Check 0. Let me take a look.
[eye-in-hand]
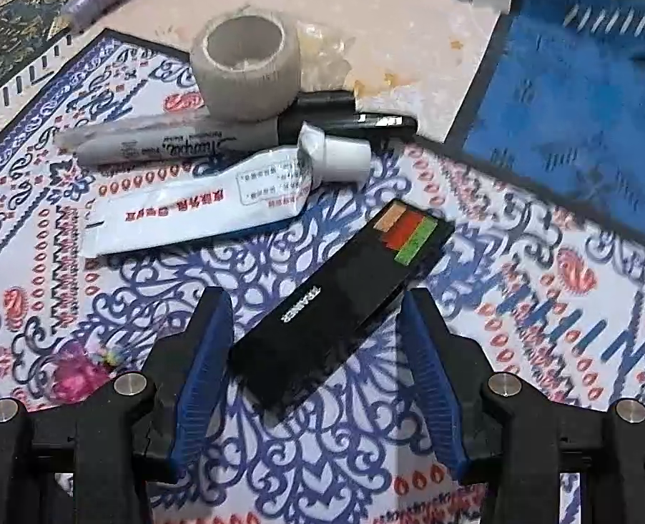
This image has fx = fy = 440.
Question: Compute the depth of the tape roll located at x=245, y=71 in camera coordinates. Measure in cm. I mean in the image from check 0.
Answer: 12.4cm

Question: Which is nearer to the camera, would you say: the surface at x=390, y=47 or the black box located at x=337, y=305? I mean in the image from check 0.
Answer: the black box located at x=337, y=305

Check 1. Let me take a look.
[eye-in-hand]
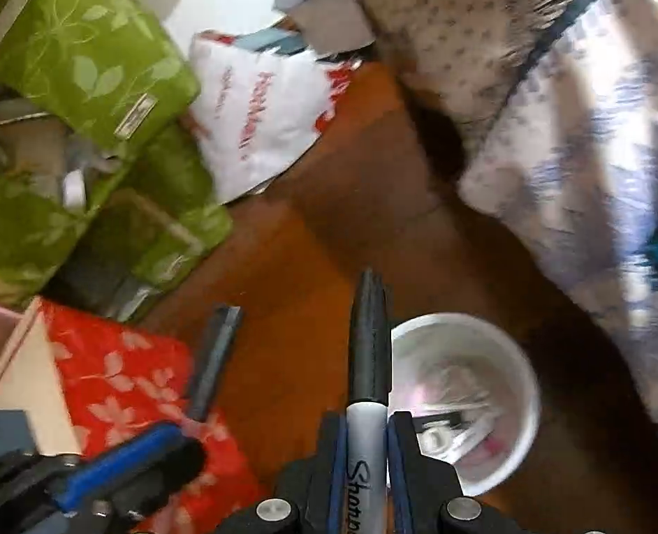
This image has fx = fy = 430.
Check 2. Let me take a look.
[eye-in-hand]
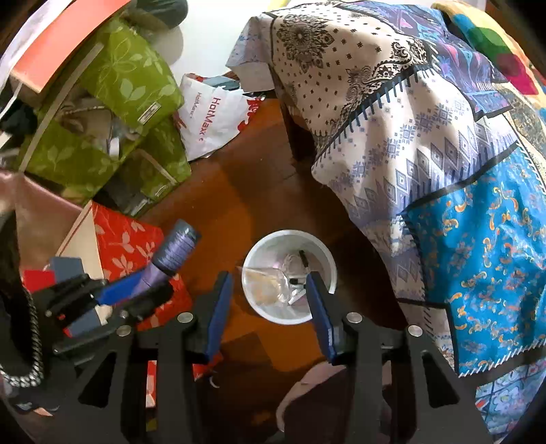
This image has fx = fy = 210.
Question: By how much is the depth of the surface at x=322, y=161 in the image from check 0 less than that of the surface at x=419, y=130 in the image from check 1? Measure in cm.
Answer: 41.8cm

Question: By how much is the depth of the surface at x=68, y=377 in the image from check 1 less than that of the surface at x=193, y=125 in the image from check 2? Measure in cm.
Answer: 18.6cm

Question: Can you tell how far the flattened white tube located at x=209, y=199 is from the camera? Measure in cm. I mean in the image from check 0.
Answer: 14.1cm

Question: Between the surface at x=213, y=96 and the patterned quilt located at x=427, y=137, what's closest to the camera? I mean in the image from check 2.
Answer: the patterned quilt located at x=427, y=137

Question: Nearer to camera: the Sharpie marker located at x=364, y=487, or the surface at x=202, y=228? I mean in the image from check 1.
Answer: the Sharpie marker located at x=364, y=487

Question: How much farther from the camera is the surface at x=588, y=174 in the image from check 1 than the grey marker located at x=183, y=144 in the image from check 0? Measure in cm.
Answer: 3.9cm

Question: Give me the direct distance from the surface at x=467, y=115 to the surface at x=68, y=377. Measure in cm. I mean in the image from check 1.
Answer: 50.1cm

